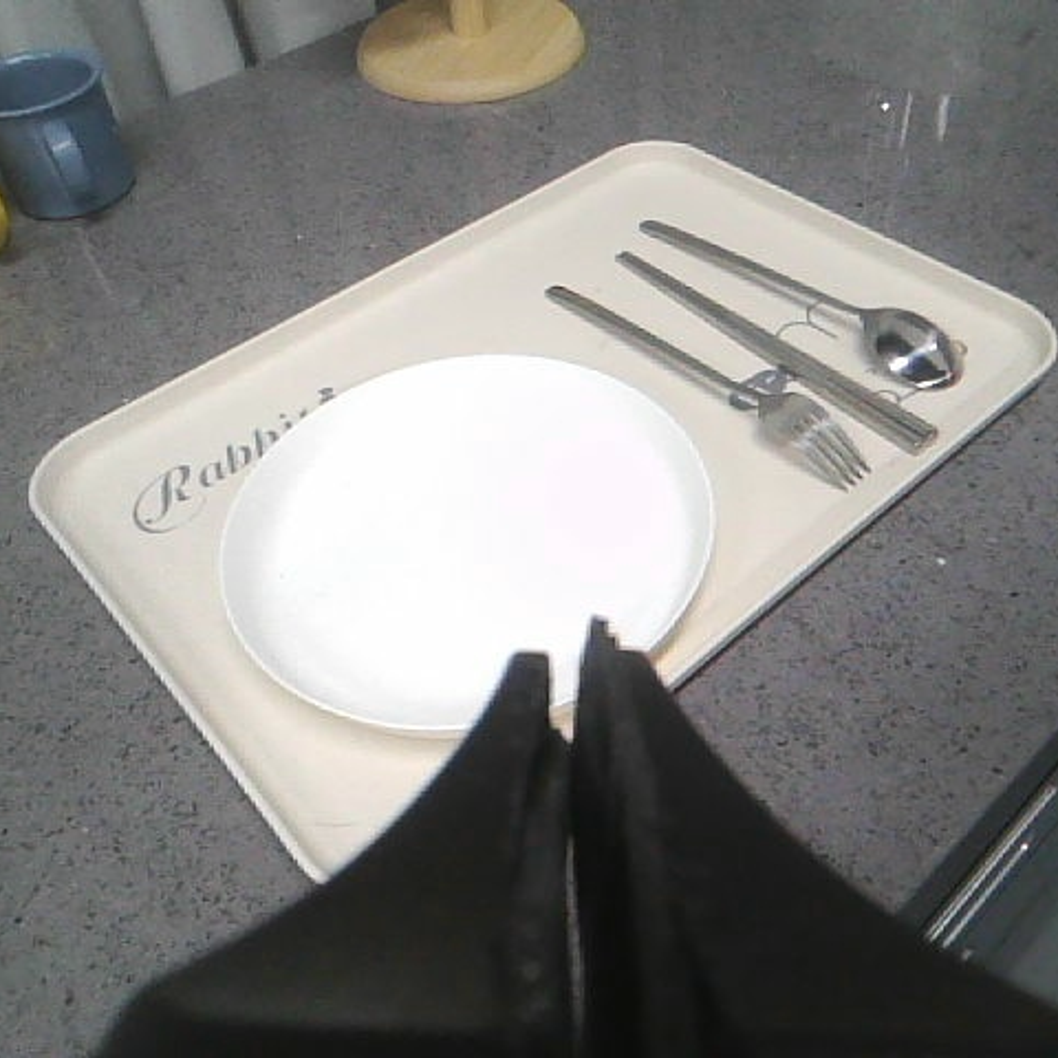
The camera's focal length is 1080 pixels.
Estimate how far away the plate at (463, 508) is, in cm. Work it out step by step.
Physical size ≈ 18.0 cm
Edge pixels: (225, 604), (705, 479)
Apparent size = √((705 - 225)² + (604 - 479)²) = 496 px
Distance = focal length × physical size / apparent size = 1080 × 18.0 / 496 = 39.2 cm
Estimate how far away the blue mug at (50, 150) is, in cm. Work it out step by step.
Physical size ≈ 9.2 cm
Edge pixels: (22, 54), (70, 217)
Apparent size = √((70 - 22)² + (217 - 54)²) = 170 px
Distance = focal length × physical size / apparent size = 1080 × 9.2 / 170 = 58.4 cm
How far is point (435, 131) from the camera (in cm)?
65.4
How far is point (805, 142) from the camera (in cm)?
61.2
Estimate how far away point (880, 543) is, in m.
0.407
